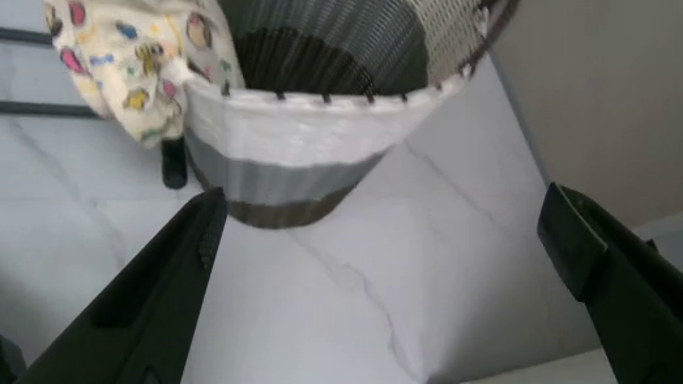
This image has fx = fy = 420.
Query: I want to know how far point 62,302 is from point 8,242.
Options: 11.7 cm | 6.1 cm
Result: 11.7 cm
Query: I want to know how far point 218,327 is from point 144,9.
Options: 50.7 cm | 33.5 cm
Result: 50.7 cm
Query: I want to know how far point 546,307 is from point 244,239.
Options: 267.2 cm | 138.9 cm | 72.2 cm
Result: 72.2 cm
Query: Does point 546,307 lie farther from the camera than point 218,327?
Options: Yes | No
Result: Yes
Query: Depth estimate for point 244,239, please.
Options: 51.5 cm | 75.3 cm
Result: 75.3 cm
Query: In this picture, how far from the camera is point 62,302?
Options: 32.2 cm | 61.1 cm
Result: 61.1 cm
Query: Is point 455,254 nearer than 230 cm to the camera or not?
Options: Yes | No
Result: Yes
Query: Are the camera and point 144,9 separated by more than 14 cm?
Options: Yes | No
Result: Yes
